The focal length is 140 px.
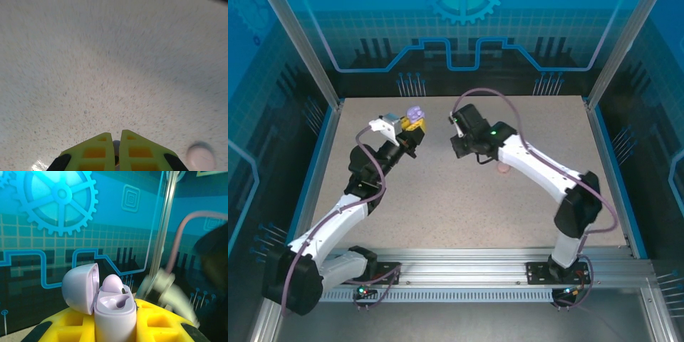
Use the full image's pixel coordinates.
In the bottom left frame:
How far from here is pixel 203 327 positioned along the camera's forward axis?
15.8 centimetres

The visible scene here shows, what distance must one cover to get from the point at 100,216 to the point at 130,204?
0.18 m

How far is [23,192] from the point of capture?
407 millimetres

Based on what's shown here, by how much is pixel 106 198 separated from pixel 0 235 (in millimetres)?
400

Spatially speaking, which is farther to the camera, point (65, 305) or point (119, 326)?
point (65, 305)

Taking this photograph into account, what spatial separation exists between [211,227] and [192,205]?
151mm

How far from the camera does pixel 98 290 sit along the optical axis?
0.08 meters

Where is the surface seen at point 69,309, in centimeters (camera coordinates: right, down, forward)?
(-2.3, 2.8, 7.1)

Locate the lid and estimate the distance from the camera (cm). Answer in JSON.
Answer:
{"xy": [80, 288], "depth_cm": 6.0}

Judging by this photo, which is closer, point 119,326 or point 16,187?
point 119,326

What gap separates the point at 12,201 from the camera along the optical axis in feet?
1.30

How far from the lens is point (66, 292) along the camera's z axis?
62mm

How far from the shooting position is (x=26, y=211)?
0.42m

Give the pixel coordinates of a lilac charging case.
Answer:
(114, 310)

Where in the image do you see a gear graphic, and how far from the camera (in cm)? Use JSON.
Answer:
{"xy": [59, 198], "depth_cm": 47.2}

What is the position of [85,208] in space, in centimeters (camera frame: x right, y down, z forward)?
(-10.9, -18.5, 54.1)

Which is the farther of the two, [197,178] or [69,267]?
[197,178]

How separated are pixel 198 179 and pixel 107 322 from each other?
873mm

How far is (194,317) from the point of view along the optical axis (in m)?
0.17

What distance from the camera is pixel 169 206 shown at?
2.645ft
